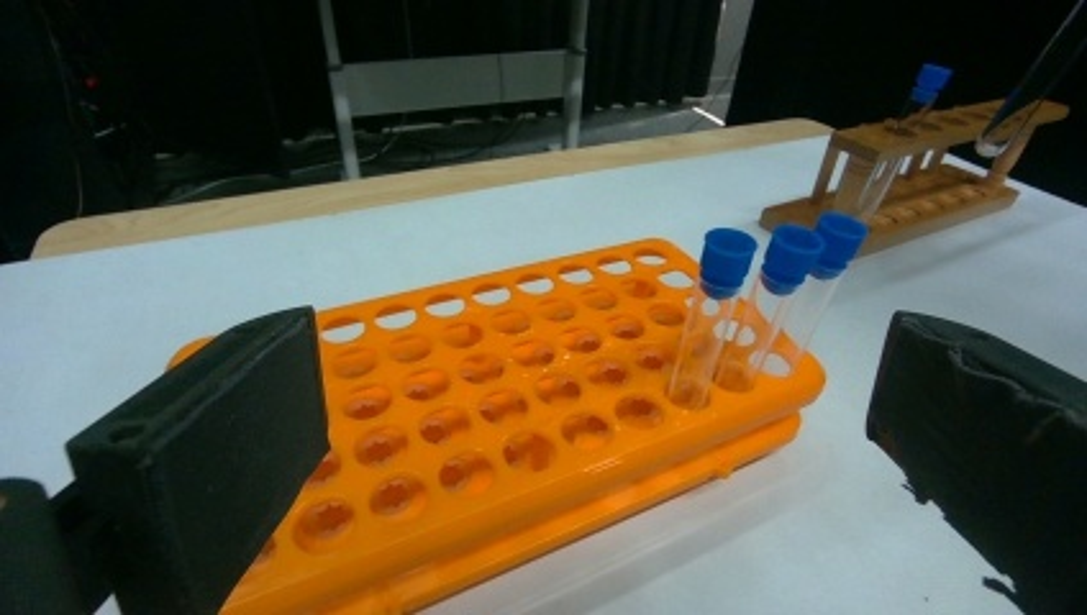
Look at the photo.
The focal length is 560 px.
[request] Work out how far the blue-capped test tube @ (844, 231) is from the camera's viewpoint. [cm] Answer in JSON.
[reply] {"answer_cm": 18.6}
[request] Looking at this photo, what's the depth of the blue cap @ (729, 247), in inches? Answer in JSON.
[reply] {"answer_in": 6.9}
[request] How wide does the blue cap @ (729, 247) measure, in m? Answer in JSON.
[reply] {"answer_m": 0.015}
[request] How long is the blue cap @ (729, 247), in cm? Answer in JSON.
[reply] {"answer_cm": 2.3}
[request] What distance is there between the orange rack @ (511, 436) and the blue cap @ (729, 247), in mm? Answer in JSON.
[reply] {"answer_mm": 97}
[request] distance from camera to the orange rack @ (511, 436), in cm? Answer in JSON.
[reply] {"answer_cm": 19.5}
